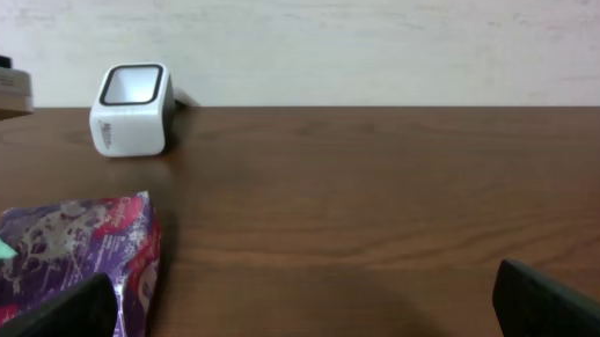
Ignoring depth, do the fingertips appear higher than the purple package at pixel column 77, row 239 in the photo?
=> no
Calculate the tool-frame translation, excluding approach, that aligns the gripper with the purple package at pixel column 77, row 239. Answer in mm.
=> 161 mm to the left, 91 mm down
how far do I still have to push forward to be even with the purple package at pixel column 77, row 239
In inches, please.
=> approximately 6.0 in
